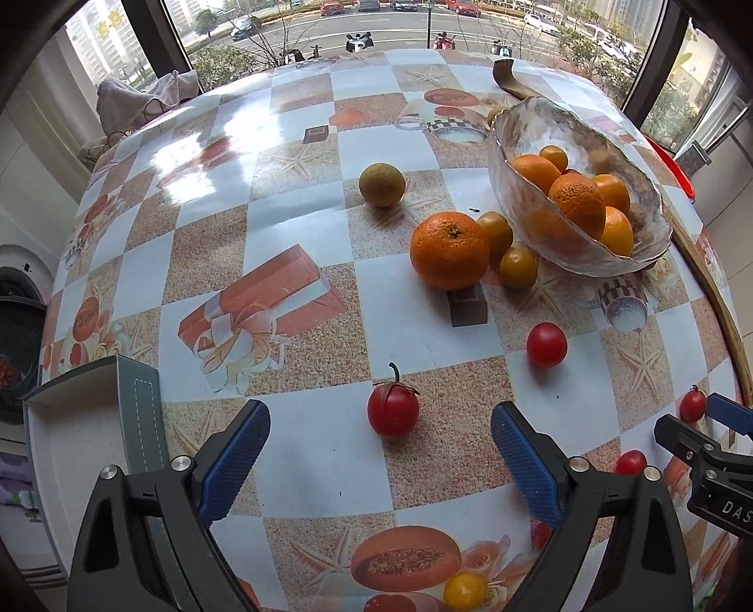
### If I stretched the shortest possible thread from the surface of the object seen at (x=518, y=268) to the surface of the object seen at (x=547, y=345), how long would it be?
Approx. 2.1 centimeters

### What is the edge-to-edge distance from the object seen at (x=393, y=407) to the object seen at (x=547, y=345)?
Approx. 5.7 centimeters

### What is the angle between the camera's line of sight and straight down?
Approx. 22 deg

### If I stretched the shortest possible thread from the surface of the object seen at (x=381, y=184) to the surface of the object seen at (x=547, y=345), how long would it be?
Approx. 9.9 centimeters

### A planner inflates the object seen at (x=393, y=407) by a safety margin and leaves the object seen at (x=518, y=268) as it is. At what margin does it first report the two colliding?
Approx. 7.1 centimeters

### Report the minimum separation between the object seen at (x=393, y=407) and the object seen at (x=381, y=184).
Approx. 9.2 centimeters

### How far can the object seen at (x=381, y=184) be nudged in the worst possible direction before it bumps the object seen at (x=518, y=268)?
Approx. 6.6 centimeters

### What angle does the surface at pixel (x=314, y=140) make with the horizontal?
Approx. 0 deg

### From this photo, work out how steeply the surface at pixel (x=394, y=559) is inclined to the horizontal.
Approx. 0 deg

